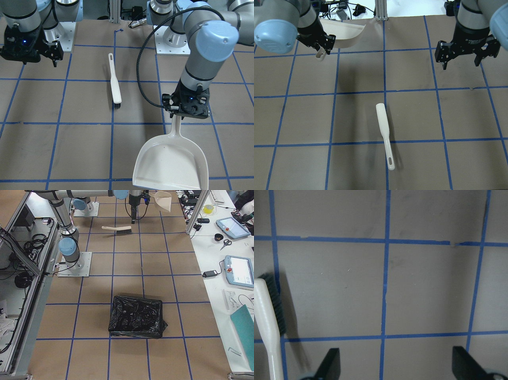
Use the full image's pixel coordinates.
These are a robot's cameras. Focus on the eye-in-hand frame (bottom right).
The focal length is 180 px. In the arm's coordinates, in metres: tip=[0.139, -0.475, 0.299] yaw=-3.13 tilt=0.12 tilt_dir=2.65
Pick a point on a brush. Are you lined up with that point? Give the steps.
Brush: pixel (266, 321)
Where the gripper would land: (373, 290)
Gap right in the picture ≈ -0.231 m
Gap up in the picture ≈ -0.047 m
Picture right, in the arm's axes = (cos(yaw), sin(yaw)) = (cos(-3.13), sin(-3.13)) = (-1.000, -0.012)
Picture up, in the arm's axes = (-sin(yaw), cos(yaw)) = (0.012, -1.000)
Move = gap right · picture right + gap up · picture up = -0.231 · (-1.000, -0.012) + (-0.047) · (0.012, -1.000) = (0.230, 0.050) m
Target = tip + move = (0.139, -0.475) + (0.230, 0.050) = (0.369, -0.425) m
Length of the move = √(0.230² + 0.050²) = 0.235 m
Lined up (within 0.02 m)? 0.235 ≥ 0.02, so no
